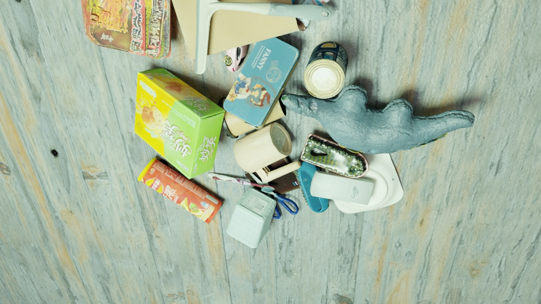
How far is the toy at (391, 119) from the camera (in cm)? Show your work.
Edges: (281, 96), (445, 133)
Real size parallel to the image plane ~ 33.3 cm
Size in pixels = sqrt((445 - 281)**2 + (133 - 96)**2) = 168 px
Focal length ~ 390 px
Depth = focal length * real size / size in pixels = 390 * 33.3 / 168 = 77.3 cm
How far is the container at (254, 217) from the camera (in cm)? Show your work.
Edges: (265, 194), (238, 240)
Real size parallel to the image plane ~ 13.2 cm
Size in pixels = sqrt((265 - 238)**2 + (240 - 194)**2) = 53 px
Depth = focal length * real size / size in pixels = 390 * 13.2 / 53 = 97.1 cm
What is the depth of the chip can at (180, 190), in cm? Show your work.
Edges: (144, 168), (215, 214)
Real size parallel to the image plane ~ 21.9 cm
Size in pixels = sqrt((215 - 144)**2 + (214 - 168)**2) = 85 px
Depth = focal length * real size / size in pixels = 390 * 21.9 / 85 = 100.5 cm
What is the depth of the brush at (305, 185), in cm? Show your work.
Edges: (304, 161), (320, 212)
Real size parallel to the image plane ~ 12.3 cm
Size in pixels = sqrt((320 - 304)**2 + (212 - 161)**2) = 53 px
Depth = focal length * real size / size in pixels = 390 * 12.3 / 53 = 90.5 cm
